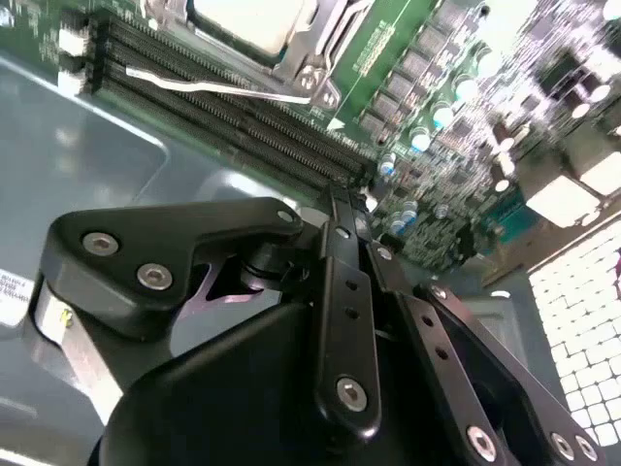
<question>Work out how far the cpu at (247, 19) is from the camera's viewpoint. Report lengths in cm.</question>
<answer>15.3</answer>
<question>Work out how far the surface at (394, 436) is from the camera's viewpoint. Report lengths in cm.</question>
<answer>6.7</answer>
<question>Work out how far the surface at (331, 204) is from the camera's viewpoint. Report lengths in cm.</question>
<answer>14.1</answer>
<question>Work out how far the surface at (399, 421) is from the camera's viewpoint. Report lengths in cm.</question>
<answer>7.0</answer>
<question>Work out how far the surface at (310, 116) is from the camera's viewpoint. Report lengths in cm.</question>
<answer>17.7</answer>
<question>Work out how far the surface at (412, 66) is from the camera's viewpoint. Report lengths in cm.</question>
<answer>16.1</answer>
